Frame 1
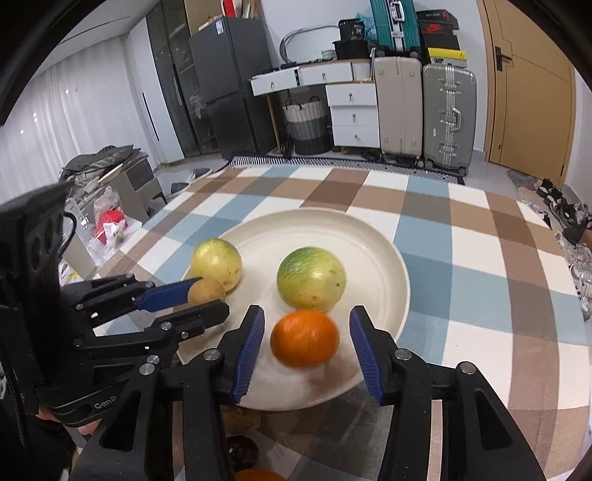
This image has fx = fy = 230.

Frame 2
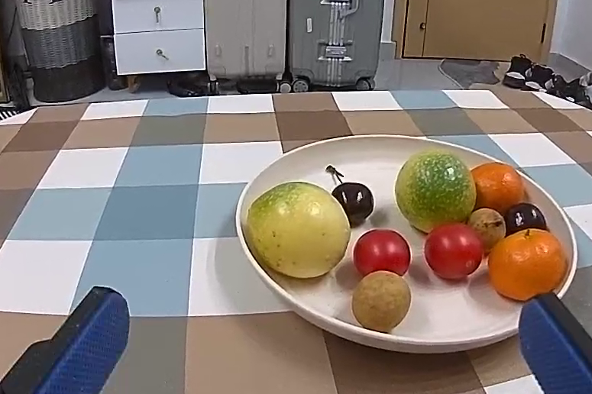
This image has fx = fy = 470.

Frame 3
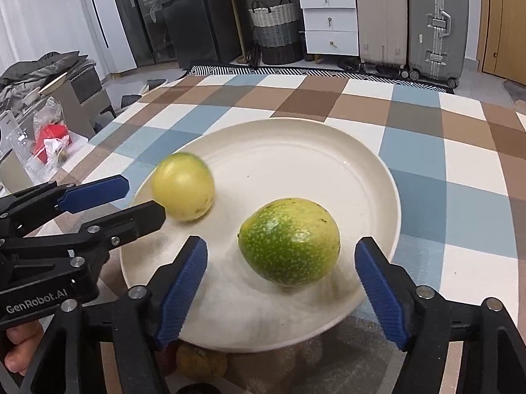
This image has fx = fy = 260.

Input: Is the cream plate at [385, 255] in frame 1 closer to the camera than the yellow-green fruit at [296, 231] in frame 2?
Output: yes
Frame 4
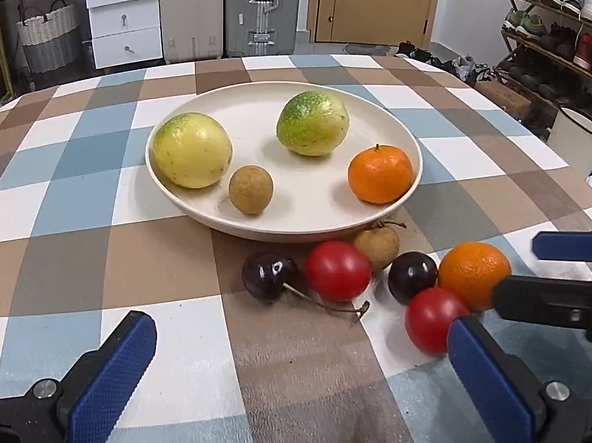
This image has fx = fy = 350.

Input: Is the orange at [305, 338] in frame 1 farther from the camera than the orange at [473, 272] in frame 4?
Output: no
